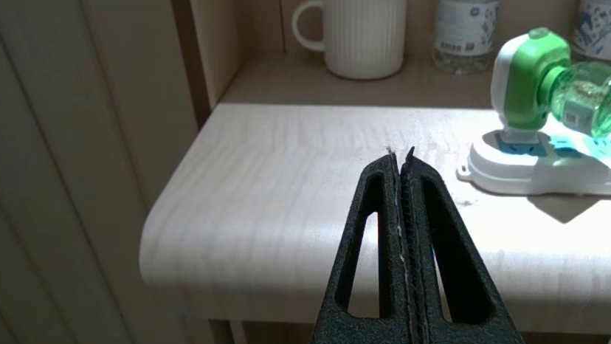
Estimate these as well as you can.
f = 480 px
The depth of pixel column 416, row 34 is 548 mm.
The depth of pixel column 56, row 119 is 668 mm.
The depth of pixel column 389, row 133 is 417 mm.
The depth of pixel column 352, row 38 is 482 mm.
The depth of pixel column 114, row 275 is 840 mm.
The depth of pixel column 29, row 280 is 861 mm.
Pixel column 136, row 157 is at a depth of 692 mm.
